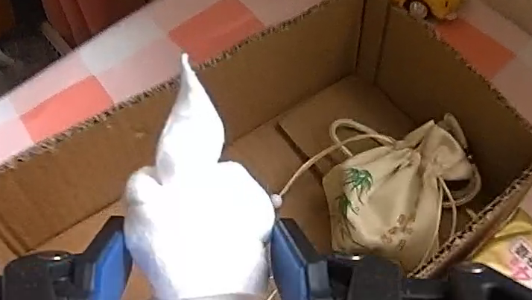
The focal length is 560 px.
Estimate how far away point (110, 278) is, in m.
0.12
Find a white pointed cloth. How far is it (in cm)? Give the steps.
Location: (199, 232)
Edges: (124, 224), (268, 260)
Apparent size = sqrt((268 - 124)**2 + (260 - 224)**2) = 148 px
Actual size ~ 3.7 cm
Distance from the camera = focal length * actual size / apparent size = 560 * 3.7 / 148 = 14.0 cm
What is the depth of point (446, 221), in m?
0.25
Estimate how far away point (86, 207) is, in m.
0.27
